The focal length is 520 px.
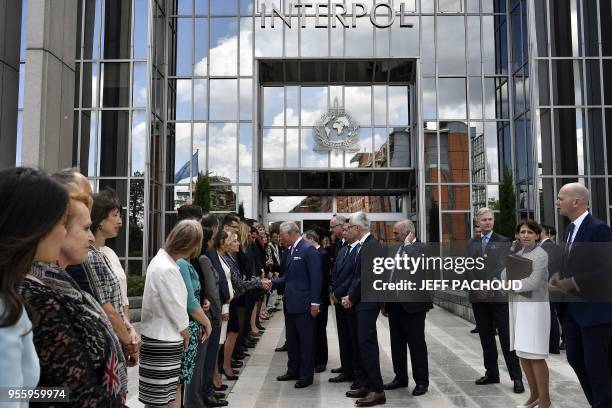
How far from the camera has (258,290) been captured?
9375mm

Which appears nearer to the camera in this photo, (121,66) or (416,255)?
(416,255)

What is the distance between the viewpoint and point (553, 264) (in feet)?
17.0

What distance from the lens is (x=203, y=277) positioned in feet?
17.7

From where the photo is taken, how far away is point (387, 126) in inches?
810

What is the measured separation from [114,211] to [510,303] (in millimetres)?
4173

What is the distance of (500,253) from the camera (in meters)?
6.98

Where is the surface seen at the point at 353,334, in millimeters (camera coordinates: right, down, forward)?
(614, 1686, 6727)

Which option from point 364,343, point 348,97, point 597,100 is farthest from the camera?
point 348,97

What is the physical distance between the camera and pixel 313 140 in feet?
67.2

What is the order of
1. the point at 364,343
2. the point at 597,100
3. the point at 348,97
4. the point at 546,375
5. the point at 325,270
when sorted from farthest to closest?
the point at 348,97, the point at 597,100, the point at 325,270, the point at 364,343, the point at 546,375

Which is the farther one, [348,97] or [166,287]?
[348,97]

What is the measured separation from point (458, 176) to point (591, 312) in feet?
51.7

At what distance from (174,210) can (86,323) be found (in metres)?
18.5

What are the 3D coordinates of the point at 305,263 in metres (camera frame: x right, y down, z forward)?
(-0.01, 0.81, 7.07)

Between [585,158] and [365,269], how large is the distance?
1405 centimetres

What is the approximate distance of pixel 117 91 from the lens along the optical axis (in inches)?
733

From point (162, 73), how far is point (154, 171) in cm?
392

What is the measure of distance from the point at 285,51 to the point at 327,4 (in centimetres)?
237

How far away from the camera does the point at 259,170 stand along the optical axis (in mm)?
20344

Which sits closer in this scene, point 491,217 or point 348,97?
point 491,217

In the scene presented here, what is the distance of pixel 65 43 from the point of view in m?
9.06

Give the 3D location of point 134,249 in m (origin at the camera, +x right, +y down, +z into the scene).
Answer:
(-5.96, 1.58, 18.09)
